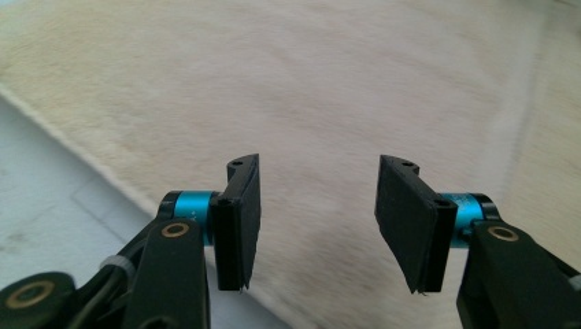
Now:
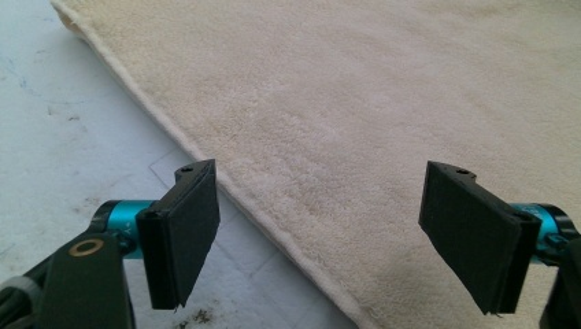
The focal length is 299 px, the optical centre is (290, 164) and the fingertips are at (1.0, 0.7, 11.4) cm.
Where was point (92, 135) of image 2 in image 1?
[12, 176]
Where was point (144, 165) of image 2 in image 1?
[65, 195]
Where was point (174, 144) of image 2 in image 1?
[94, 172]
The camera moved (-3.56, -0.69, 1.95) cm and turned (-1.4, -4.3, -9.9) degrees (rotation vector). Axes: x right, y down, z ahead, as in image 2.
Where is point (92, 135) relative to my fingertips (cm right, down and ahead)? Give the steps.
Same point in image 1: (12, 176)
Lens distortion: small
Without the rotation = (12, 176) rotated by (1.4, 4.3, 9.9) degrees = (53, 125)
Parallax in x = 53 − 92 = -39 px
Pixels from centre = 53 − 290 = -237 px
Depth = (focal length × move right − pixels from centre × move ahead) ÷ parallax = (299 × (-3.56) − (-237) × 1.95) ÷ (-39) = (-1064.44 − (-462.15)) ÷ (-39) = -602.29 ÷ (-39) = 15.4 cm
Right of the camera ≈ -10.4 cm
Down from the camera ≈ -1.5 cm
Offset = (right, down, depth) − fingertips = (-10.4, -1.5, 15.4) − (1.0, 0.7, 11.4) = (-11.4, -2.2, 4.0) cm
If I closed now, would that point be between the fingertips? no
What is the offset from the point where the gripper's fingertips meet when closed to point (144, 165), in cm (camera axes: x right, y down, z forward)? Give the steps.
Same point in image 1: (65, 195)
Lens distortion: small
Without the rotation = (65, 195) rotated by (1.4, 4.3, 9.9) degrees = (97, 151)
Parallax in x = 97 − 144 = -47 px
Pixels from centre = 97 − 290 = -193 px
Depth = (focal length × move right − pixels from centre × move ahead) ÷ parallax = (299 × (-3.56) − (-193) × 1.95) ÷ (-47) = (-1064.44 − (-376.35)) ÷ (-47) = -688.09 ÷ (-47) = 14.6 cm
Right of the camera = (x − centre x) × depth ÷ focal length = (144 − 290) × 14.6 ÷ 299 = -7.1 cm
Down from the camera = (y − centre y) × depth ÷ focal length = (165 − 164) × 14.6 ÷ 299 = 0.0 cm
Offset = (right, down, depth) − fingertips = (-7.1, 0.0, 14.6) − (1.0, 0.7, 11.4) = (-8.1, -0.7, 3.2) cm
If I closed now, would that point be between the fingertips? no
